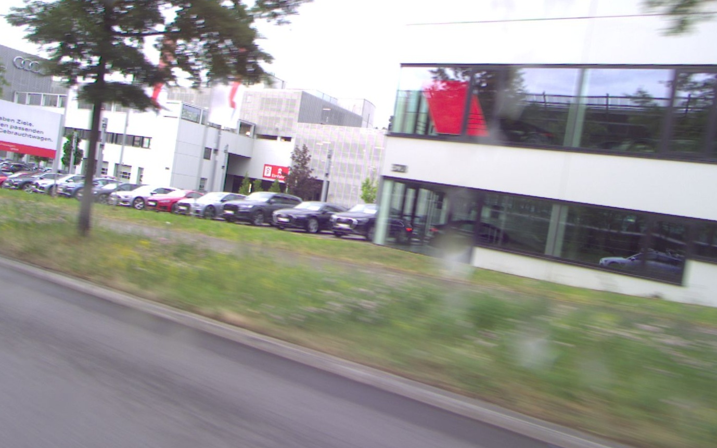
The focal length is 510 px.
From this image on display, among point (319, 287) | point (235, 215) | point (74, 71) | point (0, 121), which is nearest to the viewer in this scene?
point (319, 287)

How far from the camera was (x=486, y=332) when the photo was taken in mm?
6464

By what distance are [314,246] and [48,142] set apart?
34.6m

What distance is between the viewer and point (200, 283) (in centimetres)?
736

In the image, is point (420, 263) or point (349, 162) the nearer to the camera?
point (420, 263)

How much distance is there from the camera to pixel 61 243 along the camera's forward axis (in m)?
10.1

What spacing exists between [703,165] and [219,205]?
803 inches

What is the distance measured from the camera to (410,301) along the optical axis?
6835 mm

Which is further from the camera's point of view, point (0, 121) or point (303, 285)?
point (0, 121)

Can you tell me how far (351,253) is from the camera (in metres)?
15.2

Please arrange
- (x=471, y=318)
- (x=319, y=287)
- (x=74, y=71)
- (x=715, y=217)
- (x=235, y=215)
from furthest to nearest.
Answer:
(x=235, y=215)
(x=715, y=217)
(x=74, y=71)
(x=319, y=287)
(x=471, y=318)

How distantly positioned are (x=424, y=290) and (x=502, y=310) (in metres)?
1.93

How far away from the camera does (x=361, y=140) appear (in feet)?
230

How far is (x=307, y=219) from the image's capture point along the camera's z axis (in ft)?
71.9

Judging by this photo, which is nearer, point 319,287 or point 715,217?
point 319,287

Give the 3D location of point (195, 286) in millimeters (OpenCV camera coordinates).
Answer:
(-2434, 896, 7716)

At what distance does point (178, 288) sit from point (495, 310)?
442cm

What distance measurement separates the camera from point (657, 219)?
565 inches

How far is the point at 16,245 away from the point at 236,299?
17.4 ft

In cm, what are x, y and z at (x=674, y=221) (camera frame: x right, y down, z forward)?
(877, -8, 1413)

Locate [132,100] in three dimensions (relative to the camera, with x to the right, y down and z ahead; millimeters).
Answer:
(-4528, -2372, 10348)

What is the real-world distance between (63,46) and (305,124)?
6969cm

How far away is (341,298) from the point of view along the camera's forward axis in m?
6.57
